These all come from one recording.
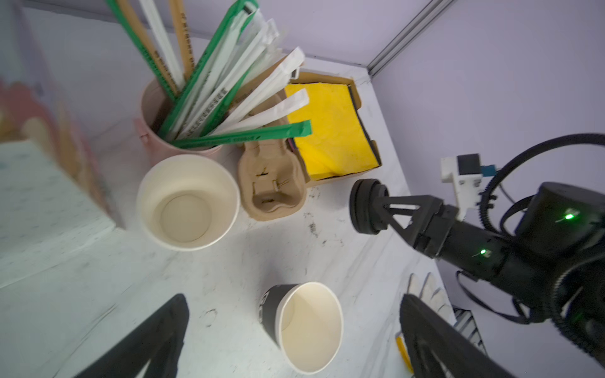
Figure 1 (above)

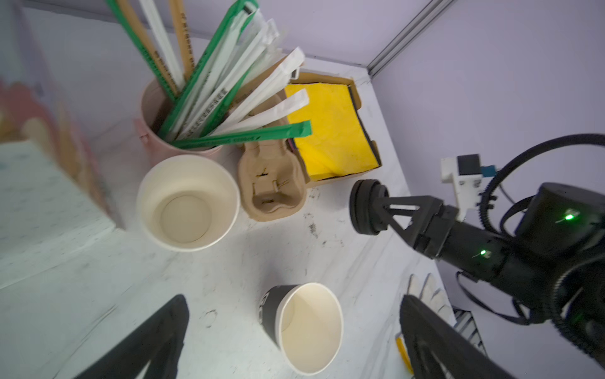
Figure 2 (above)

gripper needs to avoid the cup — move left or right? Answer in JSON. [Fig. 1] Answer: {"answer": "right"}
